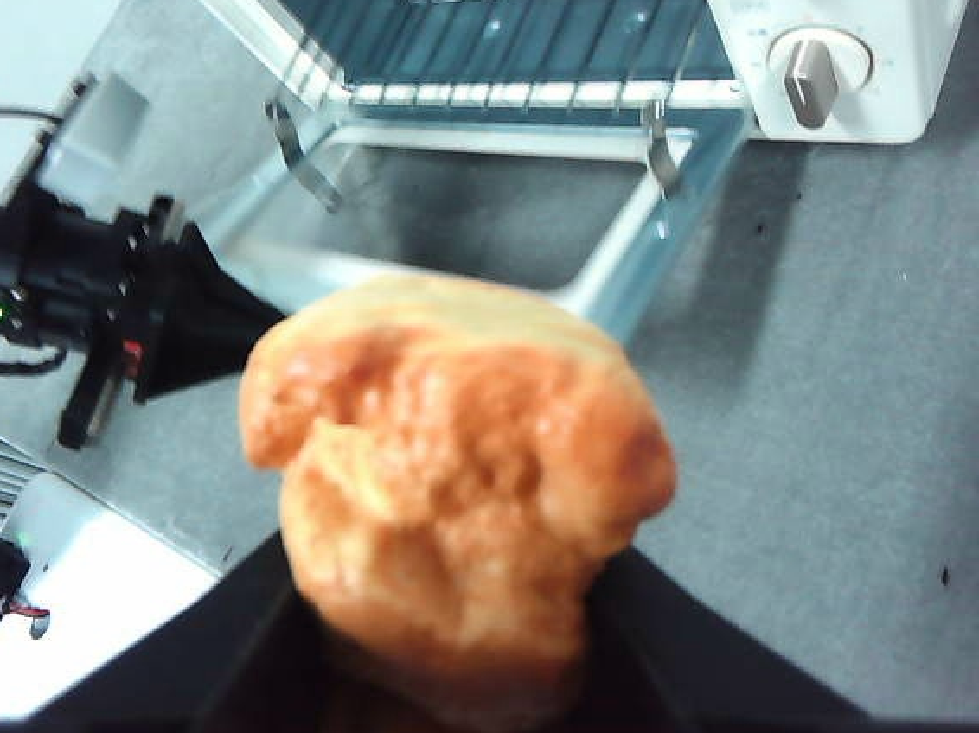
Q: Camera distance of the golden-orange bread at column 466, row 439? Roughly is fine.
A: 79 millimeters
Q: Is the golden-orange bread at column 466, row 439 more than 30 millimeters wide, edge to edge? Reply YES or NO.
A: YES
